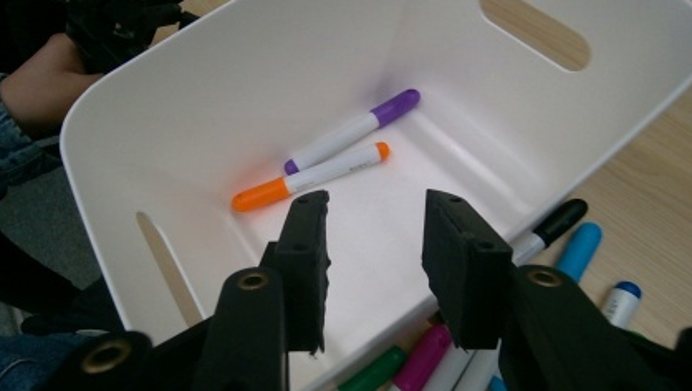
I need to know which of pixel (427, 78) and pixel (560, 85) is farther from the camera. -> pixel (427, 78)
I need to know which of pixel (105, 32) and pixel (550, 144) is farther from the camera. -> pixel (105, 32)
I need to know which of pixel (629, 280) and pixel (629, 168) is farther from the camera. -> pixel (629, 168)
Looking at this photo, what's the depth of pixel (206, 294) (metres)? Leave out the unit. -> 0.205
